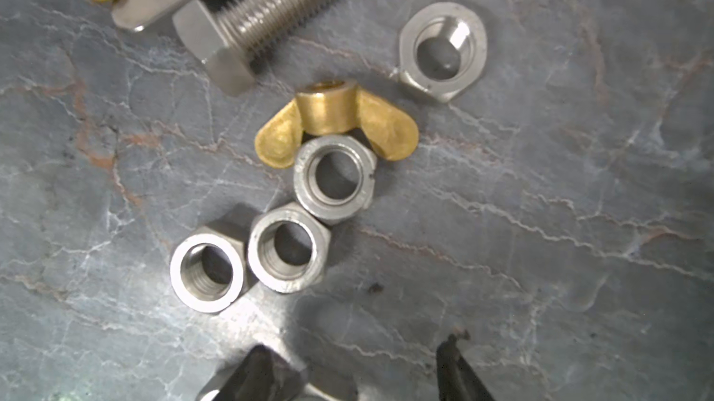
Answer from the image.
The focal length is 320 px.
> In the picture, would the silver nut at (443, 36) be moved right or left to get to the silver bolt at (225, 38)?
Left.
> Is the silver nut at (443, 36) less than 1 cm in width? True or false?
False.
